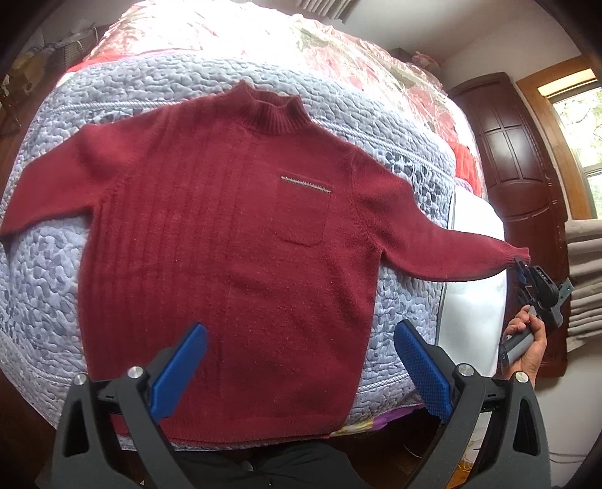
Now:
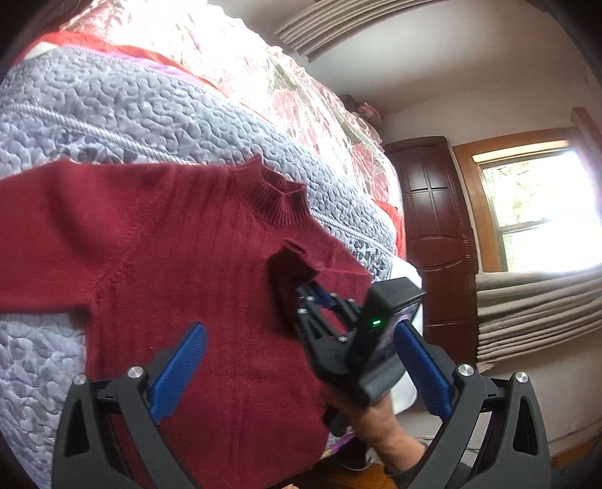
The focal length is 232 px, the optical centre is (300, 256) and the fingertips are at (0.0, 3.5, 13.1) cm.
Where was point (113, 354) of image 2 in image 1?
[105, 243]
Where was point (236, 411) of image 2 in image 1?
[211, 321]
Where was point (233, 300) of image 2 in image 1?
[218, 201]
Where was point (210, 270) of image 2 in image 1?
[197, 176]
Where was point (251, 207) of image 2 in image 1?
[243, 123]
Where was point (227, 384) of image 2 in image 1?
[201, 285]
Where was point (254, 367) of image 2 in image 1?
[237, 272]
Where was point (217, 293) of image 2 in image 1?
[202, 195]
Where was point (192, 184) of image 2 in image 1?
[181, 114]
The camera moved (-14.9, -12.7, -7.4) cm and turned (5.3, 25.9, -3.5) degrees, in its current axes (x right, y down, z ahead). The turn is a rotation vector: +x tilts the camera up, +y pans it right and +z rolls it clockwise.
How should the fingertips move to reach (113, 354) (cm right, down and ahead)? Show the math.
In image 1: (105, 243)
Lens distortion: too large to triangulate
Depth by eye ≈ 17.2 cm
Right of the camera ≈ -20.2 cm
Down from the camera ≈ 10.6 cm
From the fingertips = (right, down, depth) - fingertips = (-20.2, 10.6, 17.2) - (0.0, 3.5, 13.1) = (-20.2, 7.1, 4.1) cm
If I closed now, would that point be between the fingertips? no
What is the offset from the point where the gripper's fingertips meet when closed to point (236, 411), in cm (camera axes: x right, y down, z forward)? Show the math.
In image 1: (211, 321)
Lens distortion: large, but it has little effect on this depth
With the camera's turn undone = (211, 321) rotated by (-5.3, -25.9, 3.5) degrees = (37, 363)
Parallax in x = 37 - 236 = -199 px
Pixels from centre = 37 - 300 = -263 px
Depth = (focal length * move right - pixels from centre * move ahead) / parallax = (232 * (-14.9) - (-263) * (-7.4)) / (-199) = (-3456.8 - 1946.2) / (-199) = -5403 / (-199) = 27.2 cm
Right of the camera ≈ -9.2 cm
Down from the camera ≈ 22.4 cm
From the fingertips = (right, down, depth) - fingertips = (-9.2, 22.4, 27.2) - (0.0, 3.5, 13.1) = (-9.2, 18.9, 14.1) cm
If I closed now, would that point be between the fingertips? no
